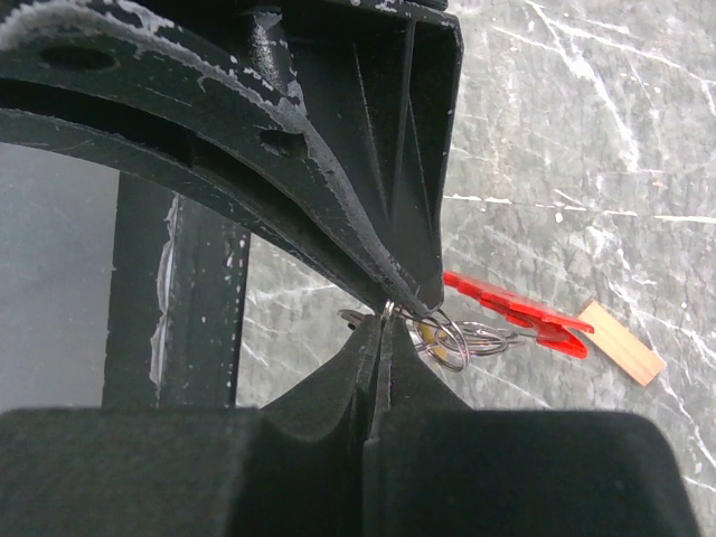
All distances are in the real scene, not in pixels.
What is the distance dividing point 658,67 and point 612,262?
0.161 metres

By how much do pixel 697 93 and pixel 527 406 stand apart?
11.30 inches

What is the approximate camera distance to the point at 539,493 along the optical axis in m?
0.029

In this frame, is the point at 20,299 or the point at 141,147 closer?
the point at 141,147

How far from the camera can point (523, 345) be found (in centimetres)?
38.8

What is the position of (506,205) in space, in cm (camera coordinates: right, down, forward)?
(12.2, -5.2, 38.8)

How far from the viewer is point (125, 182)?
438 mm

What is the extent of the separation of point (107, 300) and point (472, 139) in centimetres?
34.4

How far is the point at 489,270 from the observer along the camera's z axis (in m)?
0.392

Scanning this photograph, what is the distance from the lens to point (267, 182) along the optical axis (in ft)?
0.365

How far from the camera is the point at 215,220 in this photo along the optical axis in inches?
16.83

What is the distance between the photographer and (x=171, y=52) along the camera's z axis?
0.063 metres

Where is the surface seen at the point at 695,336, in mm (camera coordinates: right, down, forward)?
(271, 55, 365)

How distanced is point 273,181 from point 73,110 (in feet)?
0.115

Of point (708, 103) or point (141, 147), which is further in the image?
point (708, 103)

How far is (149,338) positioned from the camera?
437 millimetres

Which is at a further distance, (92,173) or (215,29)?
(92,173)

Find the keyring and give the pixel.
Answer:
(459, 340)
